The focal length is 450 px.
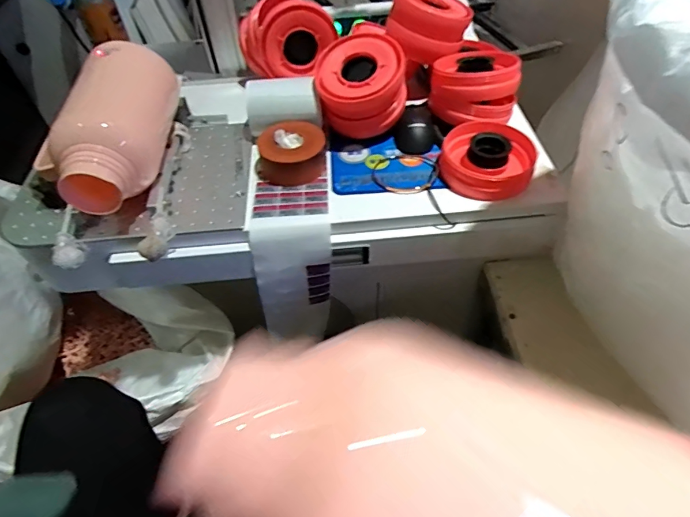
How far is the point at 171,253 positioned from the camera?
0.59 metres

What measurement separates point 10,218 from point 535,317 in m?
0.73

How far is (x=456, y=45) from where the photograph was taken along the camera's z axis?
72.7cm

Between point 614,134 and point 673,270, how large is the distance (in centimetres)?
12.9

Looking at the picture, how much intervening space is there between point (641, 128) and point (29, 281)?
1030mm

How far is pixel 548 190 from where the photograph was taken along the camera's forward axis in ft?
2.02

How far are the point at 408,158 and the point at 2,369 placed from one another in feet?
2.50

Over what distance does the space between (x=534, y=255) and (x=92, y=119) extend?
602 mm

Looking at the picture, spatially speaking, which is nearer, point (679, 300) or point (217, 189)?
point (679, 300)

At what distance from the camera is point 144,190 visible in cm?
57.6

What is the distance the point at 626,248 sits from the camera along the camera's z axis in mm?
432

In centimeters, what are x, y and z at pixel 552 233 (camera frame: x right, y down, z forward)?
(29.3, -3.5, 63.0)

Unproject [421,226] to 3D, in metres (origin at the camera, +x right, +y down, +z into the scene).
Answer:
(0.104, -0.044, 0.607)

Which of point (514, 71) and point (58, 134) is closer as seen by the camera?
point (58, 134)

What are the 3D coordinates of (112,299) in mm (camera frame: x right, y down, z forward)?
(-496, 87, 953)

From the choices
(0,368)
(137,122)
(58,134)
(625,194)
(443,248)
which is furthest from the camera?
(0,368)

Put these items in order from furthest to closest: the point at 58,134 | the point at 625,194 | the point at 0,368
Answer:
the point at 0,368 → the point at 58,134 → the point at 625,194

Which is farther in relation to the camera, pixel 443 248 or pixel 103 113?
pixel 443 248

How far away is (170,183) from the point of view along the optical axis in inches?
24.06

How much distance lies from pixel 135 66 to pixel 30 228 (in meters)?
0.25

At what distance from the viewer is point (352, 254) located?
61.6cm

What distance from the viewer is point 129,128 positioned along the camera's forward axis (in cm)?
54.9

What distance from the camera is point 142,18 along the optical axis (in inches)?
46.99
